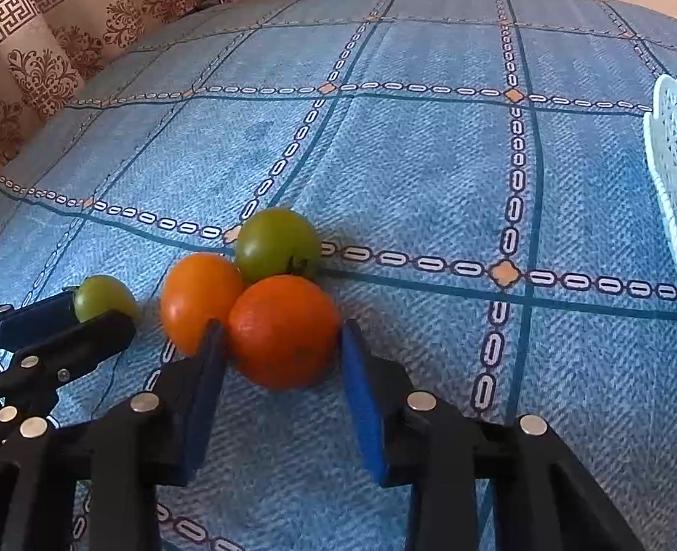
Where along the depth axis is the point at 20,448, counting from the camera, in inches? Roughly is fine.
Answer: 2 inches, roughly.
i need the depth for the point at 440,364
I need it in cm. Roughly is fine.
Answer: Around 13 centimetres.
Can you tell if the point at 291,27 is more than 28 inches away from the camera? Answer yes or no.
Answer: No.
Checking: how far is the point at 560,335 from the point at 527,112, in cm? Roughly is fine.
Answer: approx 14 centimetres
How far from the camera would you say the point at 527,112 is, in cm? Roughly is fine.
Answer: 19 centimetres or so.
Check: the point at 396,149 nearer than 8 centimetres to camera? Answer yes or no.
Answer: No.
